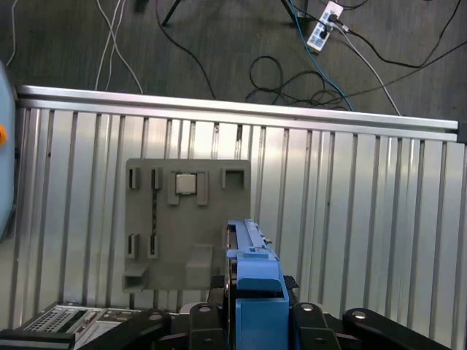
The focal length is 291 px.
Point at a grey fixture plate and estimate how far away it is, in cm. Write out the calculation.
Pixel: (186, 219)
Endpoints: (184, 289), (188, 159)
Size in pixels = √((188 − 184)² + (289 − 159)²) = 130 px
True size ≈ 21.5 cm
Depth = focal length × true size ÷ size in pixels = 291 × 21.5 ÷ 130 = 48.1 cm
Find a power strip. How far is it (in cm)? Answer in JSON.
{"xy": [325, 29], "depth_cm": 132.7}
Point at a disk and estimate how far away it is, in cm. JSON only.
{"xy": [252, 281], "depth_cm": 12.1}
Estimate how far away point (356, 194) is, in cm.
49.8
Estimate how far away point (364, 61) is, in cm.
136.1
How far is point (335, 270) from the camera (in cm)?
49.5
